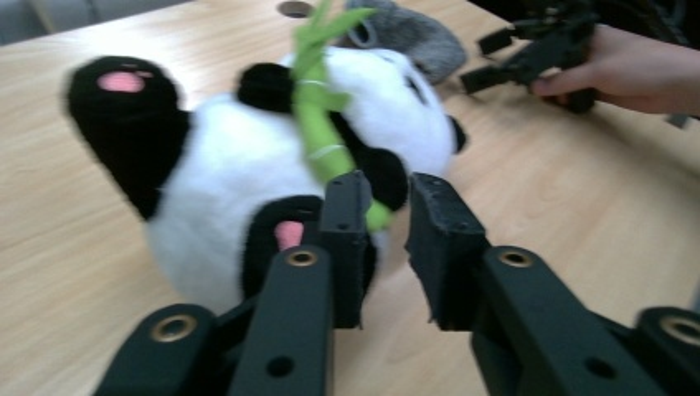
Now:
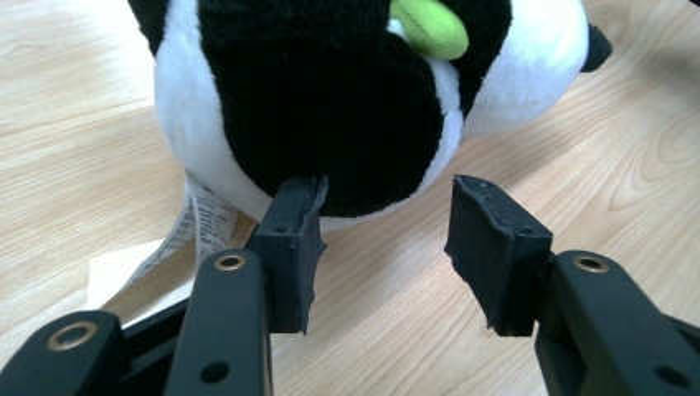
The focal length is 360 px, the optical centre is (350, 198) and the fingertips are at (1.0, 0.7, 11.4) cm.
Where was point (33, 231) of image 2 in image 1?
[32, 324]
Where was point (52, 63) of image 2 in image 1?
[41, 183]
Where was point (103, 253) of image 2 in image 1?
[89, 333]
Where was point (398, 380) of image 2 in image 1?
out of view
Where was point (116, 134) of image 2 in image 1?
[94, 235]
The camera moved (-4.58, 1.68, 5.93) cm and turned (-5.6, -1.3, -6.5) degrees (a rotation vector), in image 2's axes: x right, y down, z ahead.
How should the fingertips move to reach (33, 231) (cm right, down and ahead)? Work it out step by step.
In image 1: (32, 324)
Lens distortion: small, but the shift is too small to rely on once the turn is undone
Depth ≈ 16.3 cm
Right of the camera = (x - centre x) · depth / focal length = (33 - 350) · 16.3 / 360 = -14.4 cm
Down from the camera = (y - centre y) · depth / focal length = (231 - 198) · 16.3 / 360 = 1.5 cm
Offset = (right, down, depth) - fingertips = (-14.4, 1.5, 16.3) - (1.0, 0.7, 11.4) = (-15.4, 0.8, 4.9) cm
Would closing now pinch that exact spot? no
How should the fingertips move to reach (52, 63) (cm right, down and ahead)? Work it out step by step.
In image 1: (41, 183)
Lens distortion: small
Without the rotation = (41, 183) rotated by (5.6, 1.3, 6.5) degrees = (56, 114)
Disparity in y = 114 - 63 = 51 px
Pixels from centre = 114 - 198 = -84 px
Depth = (focal length · move down - pixels from centre · move ahead) / disparity = (360 · 1.68 - (-84) · 5.93) / 51 = (604.8 - (-498.12)) / 51 = 1102.92 / 51 = 21.6 cm
Right of the camera ≈ -18.1 cm
Down from the camera ≈ -8.2 cm
Offset = (right, down, depth) - fingertips = (-18.1, -8.2, 21.6) - (1.0, 0.7, 11.4) = (-19.1, -8.9, 10.2) cm
Would closing now pinch that exact spot? no
